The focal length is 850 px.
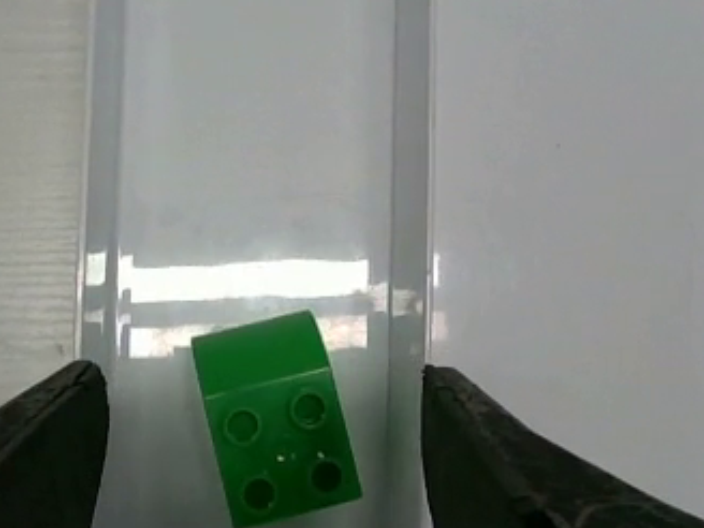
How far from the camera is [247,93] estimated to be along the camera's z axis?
0.226 metres

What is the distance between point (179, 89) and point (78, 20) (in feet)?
0.112

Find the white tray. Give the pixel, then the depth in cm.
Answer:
[417,89], 22.3 cm

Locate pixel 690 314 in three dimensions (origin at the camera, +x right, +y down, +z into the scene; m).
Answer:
(0.091, 0.014, 0.235)

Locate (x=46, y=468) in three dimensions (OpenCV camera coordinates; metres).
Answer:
(-0.042, 0.028, 0.111)

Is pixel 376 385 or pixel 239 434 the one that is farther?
pixel 376 385

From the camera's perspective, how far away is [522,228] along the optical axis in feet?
0.759

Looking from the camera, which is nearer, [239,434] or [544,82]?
[239,434]

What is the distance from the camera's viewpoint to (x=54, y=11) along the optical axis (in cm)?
22.4

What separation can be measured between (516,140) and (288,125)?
2.44 inches

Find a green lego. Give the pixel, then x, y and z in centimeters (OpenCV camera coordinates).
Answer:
[275,449], at (-1.8, 4.4, 19.6)

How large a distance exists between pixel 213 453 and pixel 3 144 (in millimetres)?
99

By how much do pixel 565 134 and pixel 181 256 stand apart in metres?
0.110

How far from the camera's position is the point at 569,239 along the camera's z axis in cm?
23.3

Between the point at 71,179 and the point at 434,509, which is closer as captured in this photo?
the point at 434,509

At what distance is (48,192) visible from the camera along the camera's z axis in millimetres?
218

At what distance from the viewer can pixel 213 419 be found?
0.197 meters

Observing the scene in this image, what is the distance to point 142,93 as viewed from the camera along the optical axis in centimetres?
22.3

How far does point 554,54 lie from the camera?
9.39 inches
